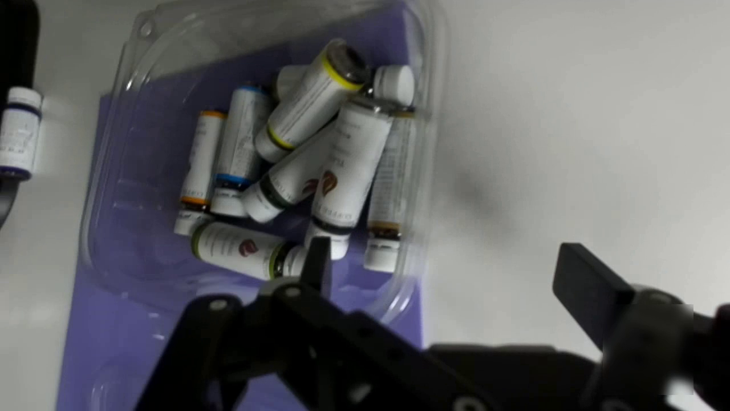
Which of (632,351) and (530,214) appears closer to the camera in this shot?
(632,351)

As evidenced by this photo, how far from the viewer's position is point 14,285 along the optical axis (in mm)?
341

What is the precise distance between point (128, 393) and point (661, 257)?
0.306m

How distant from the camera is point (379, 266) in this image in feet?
0.629

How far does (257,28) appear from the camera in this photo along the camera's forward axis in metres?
0.282

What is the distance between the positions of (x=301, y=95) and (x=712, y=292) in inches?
7.38

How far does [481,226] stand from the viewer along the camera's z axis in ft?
0.651

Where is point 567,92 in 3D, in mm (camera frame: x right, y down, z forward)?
(93, -54, 194)

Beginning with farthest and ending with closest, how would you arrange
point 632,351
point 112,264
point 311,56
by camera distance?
point 112,264
point 311,56
point 632,351

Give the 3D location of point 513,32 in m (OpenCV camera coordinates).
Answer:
(0.073, -0.088, 0.210)

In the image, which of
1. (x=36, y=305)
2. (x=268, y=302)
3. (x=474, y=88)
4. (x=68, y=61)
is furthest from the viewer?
(x=68, y=61)

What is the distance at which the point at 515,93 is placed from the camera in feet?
0.667

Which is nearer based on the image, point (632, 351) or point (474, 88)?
point (632, 351)

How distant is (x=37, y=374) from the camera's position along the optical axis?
1.014 ft

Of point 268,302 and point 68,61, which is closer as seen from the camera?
point 268,302

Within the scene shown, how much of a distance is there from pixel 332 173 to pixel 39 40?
387 millimetres

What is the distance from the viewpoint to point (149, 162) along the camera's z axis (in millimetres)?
301

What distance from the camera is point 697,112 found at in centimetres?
17.2

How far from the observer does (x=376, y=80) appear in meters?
0.209

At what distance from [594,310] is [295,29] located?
0.232 metres

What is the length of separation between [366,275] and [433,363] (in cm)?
13.5

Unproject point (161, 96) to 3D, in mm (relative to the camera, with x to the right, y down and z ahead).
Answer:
(-152, -82, 309)

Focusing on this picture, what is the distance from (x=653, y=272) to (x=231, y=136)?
0.212 metres
